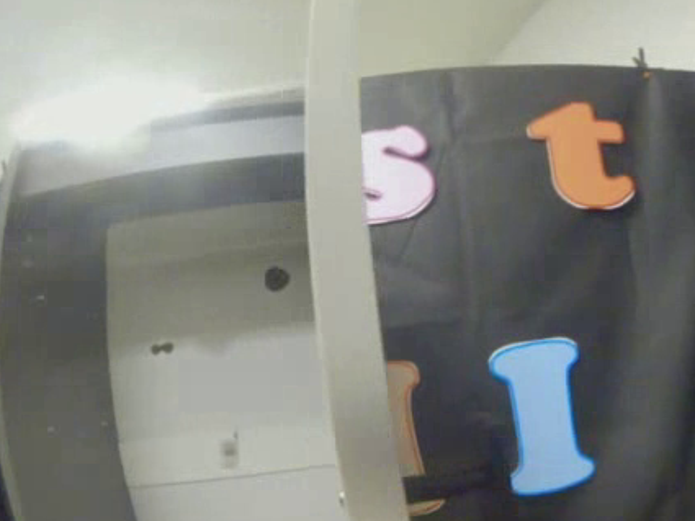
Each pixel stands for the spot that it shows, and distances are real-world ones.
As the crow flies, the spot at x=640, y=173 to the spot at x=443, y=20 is 0.952 metres.
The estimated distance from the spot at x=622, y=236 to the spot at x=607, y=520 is 0.321 metres.
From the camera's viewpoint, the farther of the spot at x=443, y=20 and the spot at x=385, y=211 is the spot at x=443, y=20.
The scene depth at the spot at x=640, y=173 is 0.482 metres.
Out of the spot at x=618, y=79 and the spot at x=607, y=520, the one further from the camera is the spot at x=618, y=79.
